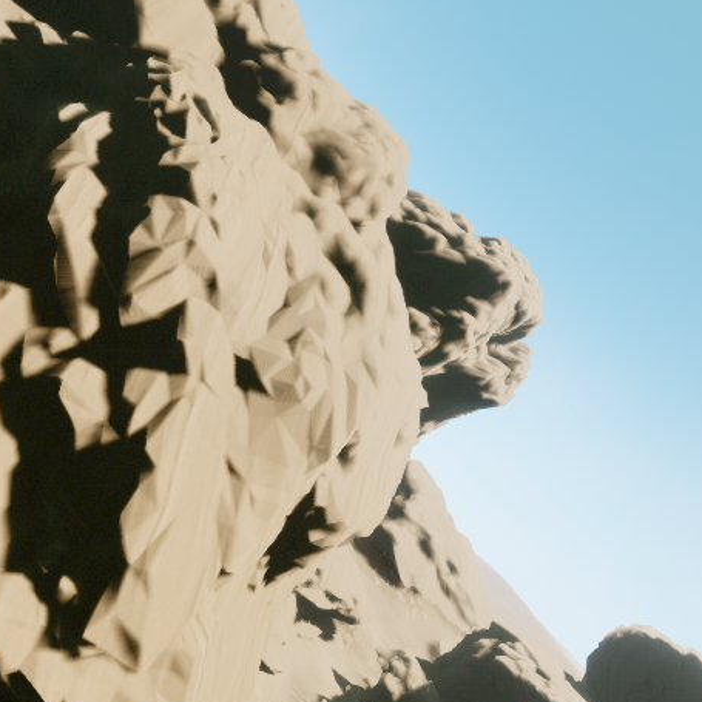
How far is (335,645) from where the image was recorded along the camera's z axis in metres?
69.1

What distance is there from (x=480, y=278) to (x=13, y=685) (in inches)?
1499

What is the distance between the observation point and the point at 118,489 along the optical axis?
1361 centimetres

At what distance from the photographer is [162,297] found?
1584 cm

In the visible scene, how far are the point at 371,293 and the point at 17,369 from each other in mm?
13756

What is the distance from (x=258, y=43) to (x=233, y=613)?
28713mm

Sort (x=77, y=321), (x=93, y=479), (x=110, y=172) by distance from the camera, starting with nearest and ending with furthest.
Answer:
(x=93, y=479) < (x=77, y=321) < (x=110, y=172)

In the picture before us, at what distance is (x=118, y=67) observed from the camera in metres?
20.5

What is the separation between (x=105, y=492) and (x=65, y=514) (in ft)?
3.09

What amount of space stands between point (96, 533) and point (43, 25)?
19.6 meters

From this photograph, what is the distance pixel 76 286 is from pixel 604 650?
263ft

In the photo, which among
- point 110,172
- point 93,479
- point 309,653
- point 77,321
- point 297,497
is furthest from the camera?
point 309,653

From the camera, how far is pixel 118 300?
15106mm

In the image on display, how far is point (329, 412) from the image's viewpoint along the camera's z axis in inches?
737

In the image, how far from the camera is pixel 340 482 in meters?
21.5

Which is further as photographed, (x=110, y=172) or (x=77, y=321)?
(x=110, y=172)

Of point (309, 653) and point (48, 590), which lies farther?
point (309, 653)

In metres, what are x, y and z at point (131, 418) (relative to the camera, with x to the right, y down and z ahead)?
(-6.02, 1.79, 14.35)

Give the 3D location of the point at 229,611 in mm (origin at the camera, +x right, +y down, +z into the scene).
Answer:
(-4052, 8729, 17986)

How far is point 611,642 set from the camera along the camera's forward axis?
6822cm

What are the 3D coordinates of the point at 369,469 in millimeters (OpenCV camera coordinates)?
(951, 5376, 23504)

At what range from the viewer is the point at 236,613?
19883 mm

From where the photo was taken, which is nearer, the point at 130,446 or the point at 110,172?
the point at 130,446
